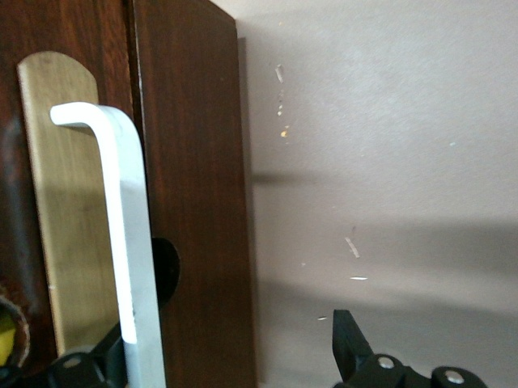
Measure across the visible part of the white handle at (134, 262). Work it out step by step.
Real size ~ 10.4 cm
Endpoints: (87, 103), (163, 360)
Size in pixels = sqrt((163 - 87)**2 + (360 - 103)**2) = 268 px
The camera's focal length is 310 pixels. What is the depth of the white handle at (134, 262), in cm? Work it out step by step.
Depth = focal length * real size / size in pixels = 310 * 10.4 / 268 = 12.0 cm
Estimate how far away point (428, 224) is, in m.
0.21
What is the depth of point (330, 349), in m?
0.25
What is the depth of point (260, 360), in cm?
28.3
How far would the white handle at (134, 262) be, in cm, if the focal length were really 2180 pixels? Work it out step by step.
Depth = focal length * real size / size in pixels = 2180 * 10.4 / 268 = 84.6 cm
